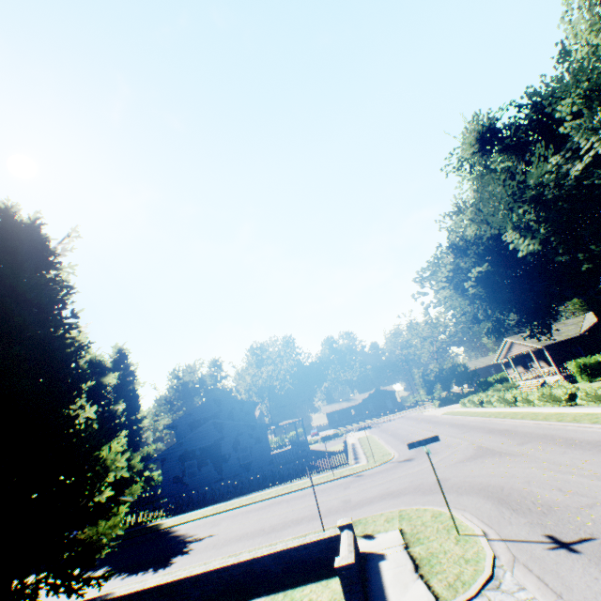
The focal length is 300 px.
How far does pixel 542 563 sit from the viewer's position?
631 centimetres

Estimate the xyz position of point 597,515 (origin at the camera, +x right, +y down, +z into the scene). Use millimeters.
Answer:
(7391, 5336, 7473)

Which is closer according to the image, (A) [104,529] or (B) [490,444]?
(A) [104,529]

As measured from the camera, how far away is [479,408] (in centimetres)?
3400

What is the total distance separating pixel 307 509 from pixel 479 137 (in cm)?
2743

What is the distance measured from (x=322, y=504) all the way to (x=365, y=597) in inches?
360

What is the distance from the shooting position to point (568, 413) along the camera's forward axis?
18609mm

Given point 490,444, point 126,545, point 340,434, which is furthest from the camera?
point 340,434

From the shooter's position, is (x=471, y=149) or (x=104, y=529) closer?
(x=104, y=529)

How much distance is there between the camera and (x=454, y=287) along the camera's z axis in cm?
2494

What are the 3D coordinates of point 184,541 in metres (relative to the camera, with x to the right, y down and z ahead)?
(-6.15, 12.77, 15.94)

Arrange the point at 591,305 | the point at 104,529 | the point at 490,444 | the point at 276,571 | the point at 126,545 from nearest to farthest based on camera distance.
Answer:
the point at 276,571, the point at 104,529, the point at 490,444, the point at 126,545, the point at 591,305

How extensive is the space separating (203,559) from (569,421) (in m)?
19.9

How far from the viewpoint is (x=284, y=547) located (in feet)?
29.6

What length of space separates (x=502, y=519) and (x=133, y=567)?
15.9 m

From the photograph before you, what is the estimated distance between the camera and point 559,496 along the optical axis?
897 centimetres

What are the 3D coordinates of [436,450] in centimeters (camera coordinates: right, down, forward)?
(890, 983, 1972)

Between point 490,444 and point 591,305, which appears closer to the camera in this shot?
point 490,444

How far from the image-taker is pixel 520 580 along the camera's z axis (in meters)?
6.02

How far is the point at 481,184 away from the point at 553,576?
26.3 metres

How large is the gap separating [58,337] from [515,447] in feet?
69.1

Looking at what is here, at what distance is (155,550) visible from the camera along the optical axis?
15.8 meters

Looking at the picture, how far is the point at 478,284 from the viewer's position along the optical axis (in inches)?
936
